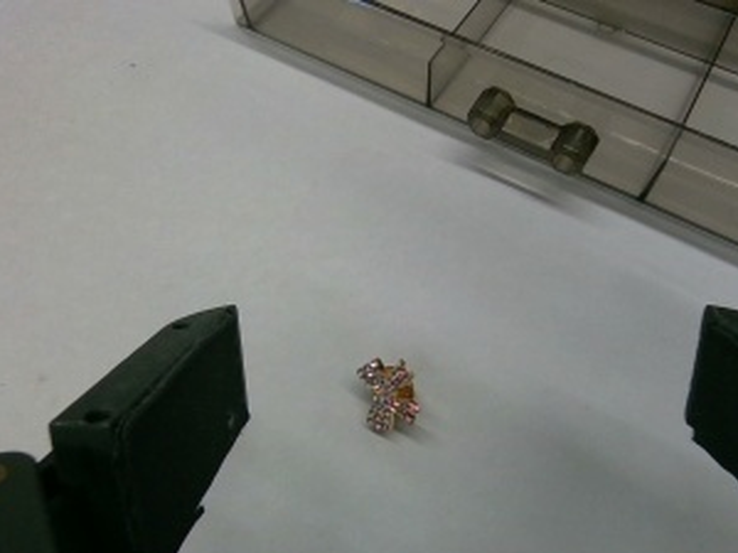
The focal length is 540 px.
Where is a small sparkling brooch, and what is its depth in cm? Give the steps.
Pixel: (389, 394)
Edges: (383, 362), (395, 425)
Size in pixels = √((395 − 383)² + (425 − 362)²) = 64 px
True size ≈ 1.5 cm
Distance from the camera = focal length × true size ÷ size in pixels = 540 × 1.5 ÷ 64 = 12.7 cm
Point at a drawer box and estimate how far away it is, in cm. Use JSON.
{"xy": [685, 136], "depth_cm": 12.8}
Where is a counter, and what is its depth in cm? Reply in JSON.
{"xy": [82, 185], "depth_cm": 15.5}
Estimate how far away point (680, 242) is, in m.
0.15
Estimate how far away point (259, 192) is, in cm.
15.5
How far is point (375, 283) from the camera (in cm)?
14.2
